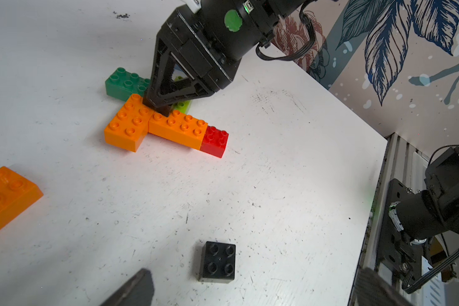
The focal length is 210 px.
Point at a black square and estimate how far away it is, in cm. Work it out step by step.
Position in the image: (217, 271)
Opposite edges: (201, 261), (234, 264)
Size in pixels = √((234 − 201)² + (264 − 261)²) = 33 px
Physical size ≈ 3.2 cm
Depth = focal length × physical size ÷ size in pixels = 210 × 3.2 ÷ 33 = 20.4 cm
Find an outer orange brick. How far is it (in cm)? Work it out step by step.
Position in the image: (126, 131)
Opposite edges: (116, 146), (142, 104)
Size in pixels = √((142 − 116)² + (146 − 104)²) = 49 px
Physical size ≈ 5.3 cm
Depth = focal length × physical size ÷ size in pixels = 210 × 5.3 ÷ 49 = 22.7 cm
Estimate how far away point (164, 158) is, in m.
0.266
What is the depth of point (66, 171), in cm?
21.3
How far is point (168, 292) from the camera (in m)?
0.193
